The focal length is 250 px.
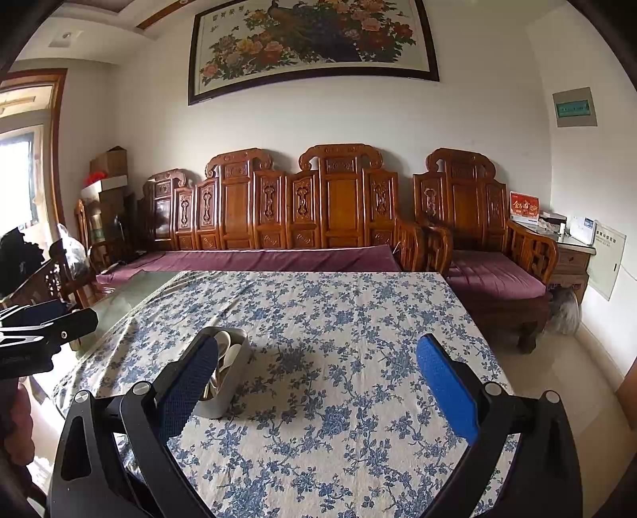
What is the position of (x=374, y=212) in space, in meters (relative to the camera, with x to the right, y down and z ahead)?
(0.348, -0.347, 1.445)

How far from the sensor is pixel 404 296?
28.03 inches

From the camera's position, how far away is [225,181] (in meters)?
1.555

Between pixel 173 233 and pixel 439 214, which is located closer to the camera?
pixel 439 214

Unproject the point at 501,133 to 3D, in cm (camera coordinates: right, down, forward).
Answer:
(129.8, -95.3, 115.8)

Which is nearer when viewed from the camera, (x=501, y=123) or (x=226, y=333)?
(x=226, y=333)

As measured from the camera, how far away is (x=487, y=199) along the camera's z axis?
4.221 ft

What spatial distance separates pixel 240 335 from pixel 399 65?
1.743 m

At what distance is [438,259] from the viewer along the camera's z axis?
101.6 centimetres

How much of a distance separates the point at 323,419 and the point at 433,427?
18.8 centimetres

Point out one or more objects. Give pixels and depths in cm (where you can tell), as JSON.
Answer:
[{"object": "side cabinet", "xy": [573, 255]}, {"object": "tray", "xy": [231, 383], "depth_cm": 40.0}]

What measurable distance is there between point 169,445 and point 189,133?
1969 mm

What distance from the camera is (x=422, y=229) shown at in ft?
3.139

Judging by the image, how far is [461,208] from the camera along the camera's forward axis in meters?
1.338

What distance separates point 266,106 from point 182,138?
72.9cm

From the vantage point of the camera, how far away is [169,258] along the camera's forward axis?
5.038ft

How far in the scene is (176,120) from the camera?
1.465 m

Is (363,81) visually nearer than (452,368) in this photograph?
No
